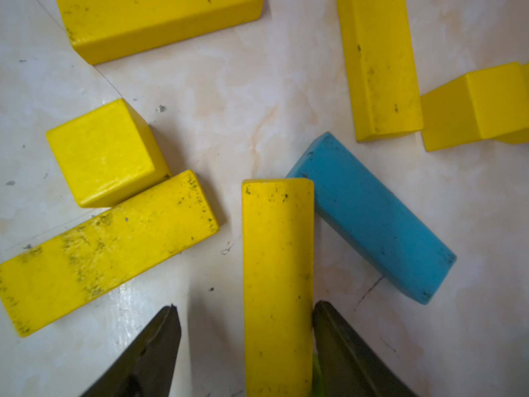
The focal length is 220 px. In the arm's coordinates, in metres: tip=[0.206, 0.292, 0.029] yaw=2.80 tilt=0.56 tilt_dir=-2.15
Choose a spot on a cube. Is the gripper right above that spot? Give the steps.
Cube: at (107, 153)
Where the gripper would land: (247, 317)
Error right in the picture ~ -0.054 m
Error up in the picture ~ 0.063 m
Picture right, in the arm's axes = (cos(yaw), sin(yaw)) = (cos(2.80), sin(2.80)) = (-0.942, 0.335)
Picture up, in the arm's axes = (-sin(yaw), cos(yaw)) = (-0.335, -0.942)
Move = error right * picture right + error up * picture up = -0.054 * (-0.942, 0.335) + 0.063 * (-0.335, -0.942) = (0.030, -0.077) m
Target = tip + move = (0.206, 0.292) + (0.030, -0.077) = (0.236, 0.215) m
Distance to move = sqrt(0.030**2 + (-0.077)**2) = 0.083 m
Lined up (within 0.02 m)? 0.083 >= 0.02, so no
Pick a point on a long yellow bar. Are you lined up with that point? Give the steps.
Long yellow bar: at (374, 22)
Where the gripper would land: (247, 317)
Error right in the picture ~ 0.065 m
Error up in the picture ~ 0.131 m
Picture right, in the arm's axes = (cos(yaw), sin(yaw)) = (cos(2.80), sin(2.80)) = (-0.942, 0.335)
Picture up, in the arm's axes = (-sin(yaw), cos(yaw)) = (-0.335, -0.942)
Move = error right * picture right + error up * picture up = 0.065 * (-0.942, 0.335) + 0.131 * (-0.335, -0.942) = (-0.105, -0.102) m
Target = tip + move = (0.206, 0.292) + (-0.105, -0.102) = (0.101, 0.190) m
Distance to move = sqrt((-0.105)**2 + (-0.102)**2) = 0.146 m
Lined up (within 0.02 m)? 0.146 >= 0.02, so no
